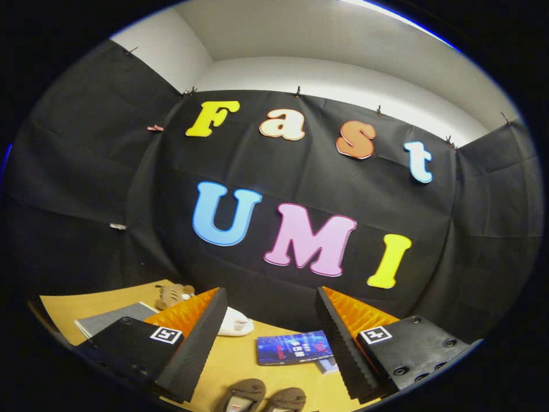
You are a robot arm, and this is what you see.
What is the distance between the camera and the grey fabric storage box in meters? grey fabric storage box not visible
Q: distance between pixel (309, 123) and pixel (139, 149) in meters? 1.127 m
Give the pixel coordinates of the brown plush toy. (174, 296)
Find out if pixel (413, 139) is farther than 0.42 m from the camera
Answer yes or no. yes
